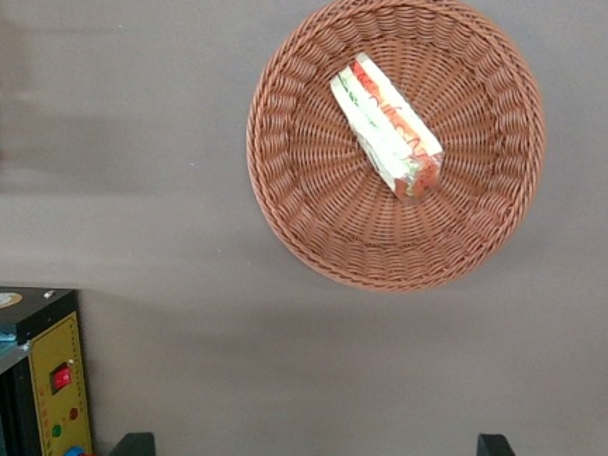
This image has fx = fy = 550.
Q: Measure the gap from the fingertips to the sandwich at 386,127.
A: About 37.6 cm
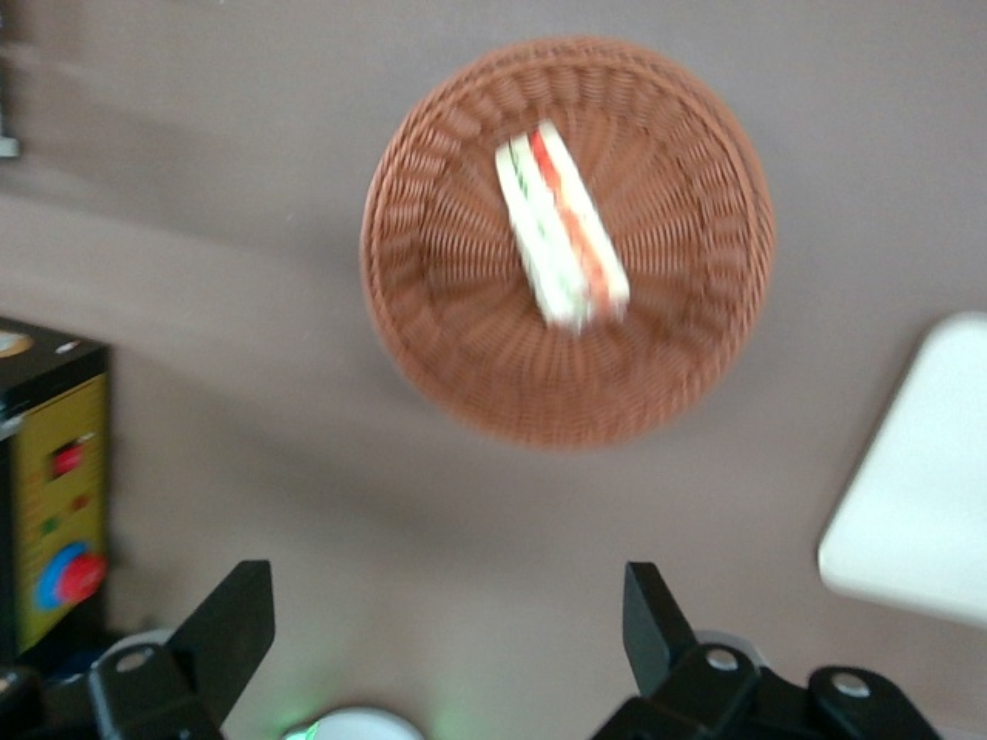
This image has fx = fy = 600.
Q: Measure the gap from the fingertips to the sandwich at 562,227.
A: About 27.5 cm
